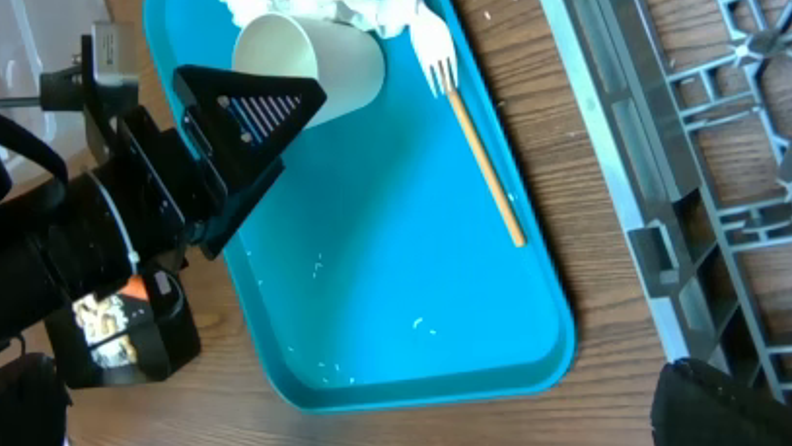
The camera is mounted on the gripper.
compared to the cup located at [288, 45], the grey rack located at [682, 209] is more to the right in this shot.
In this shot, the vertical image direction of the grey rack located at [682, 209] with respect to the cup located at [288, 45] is down.
